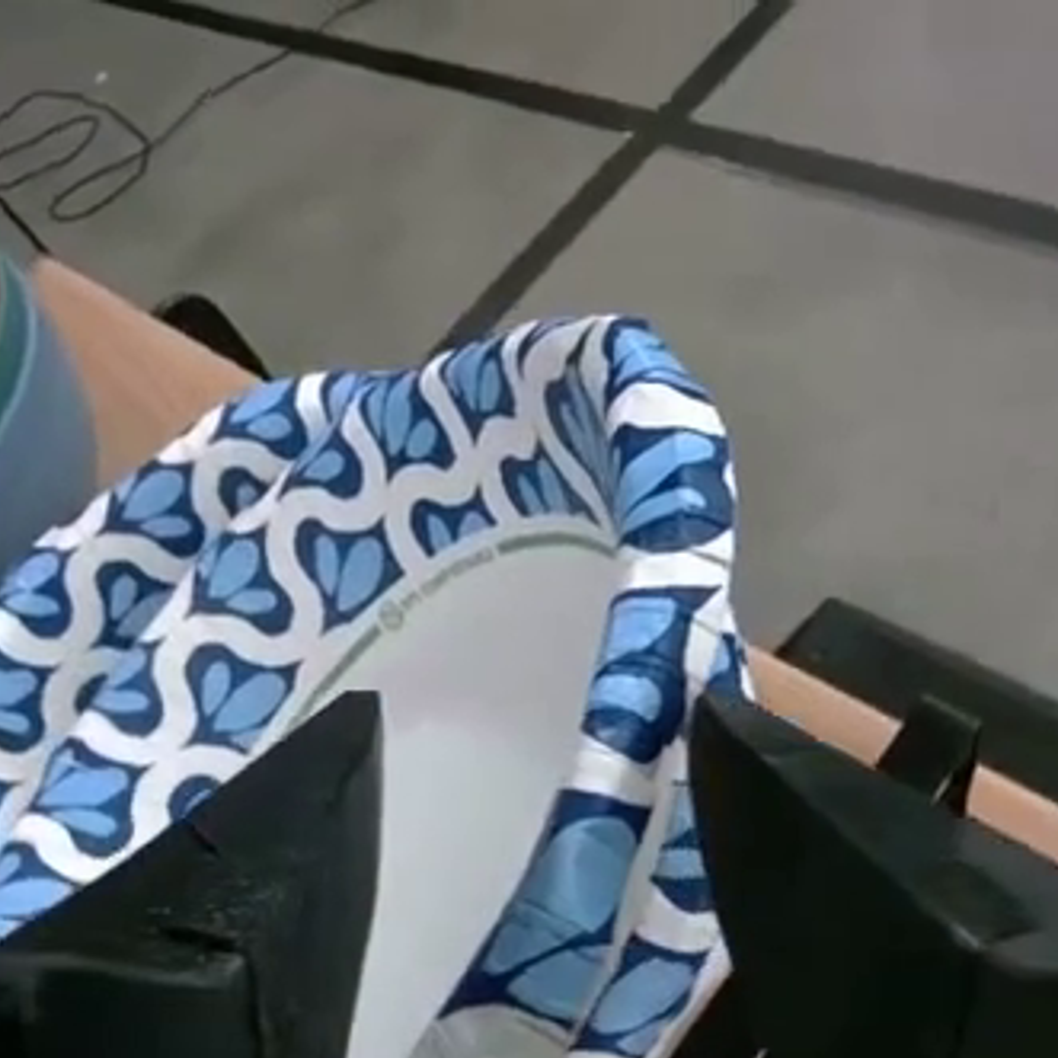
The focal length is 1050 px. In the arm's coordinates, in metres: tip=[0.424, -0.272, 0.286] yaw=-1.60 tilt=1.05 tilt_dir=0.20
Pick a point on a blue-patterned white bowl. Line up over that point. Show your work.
Blue-patterned white bowl: pixel (436, 532)
Where the gripper would land: (629, 855)
Offset right in the picture ≈ -0.045 m
Offset up in the picture ≈ 0.099 m
Picture right, in the arm's axes = (cos(yaw), sin(yaw)) = (cos(-1.60), sin(-1.60)) = (-0.029, -1.000)
Picture up, in the arm's axes = (-sin(yaw), cos(yaw)) = (1.000, -0.029)
Move = offset right · picture right + offset up · picture up = -0.045 · (-0.029, -1.000) + 0.099 · (1.000, -0.029) = (0.100, 0.042) m
Target = tip + move = (0.424, -0.272) + (0.100, 0.042) = (0.524, -0.230) m
Distance to move = √(0.100² + 0.042²) = 0.108 m
Lined up before moving (within 0.02 m)? 0.108 ≥ 0.02, so no
